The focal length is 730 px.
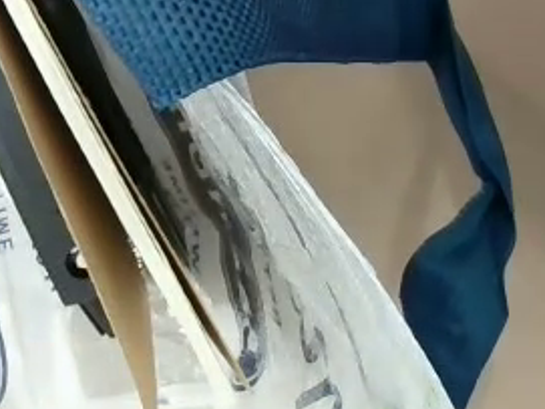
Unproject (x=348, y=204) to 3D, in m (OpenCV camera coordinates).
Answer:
(0.032, 0.000, 0.311)

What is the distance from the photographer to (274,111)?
1.034 feet

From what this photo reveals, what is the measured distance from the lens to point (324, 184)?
0.313 metres

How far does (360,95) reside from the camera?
0.299 metres

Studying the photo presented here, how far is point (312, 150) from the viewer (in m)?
0.312

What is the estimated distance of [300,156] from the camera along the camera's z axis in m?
0.314

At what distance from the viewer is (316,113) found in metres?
0.308

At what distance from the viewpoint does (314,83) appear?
0.306 m

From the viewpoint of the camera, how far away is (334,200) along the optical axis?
31.3cm

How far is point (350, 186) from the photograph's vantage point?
308 millimetres
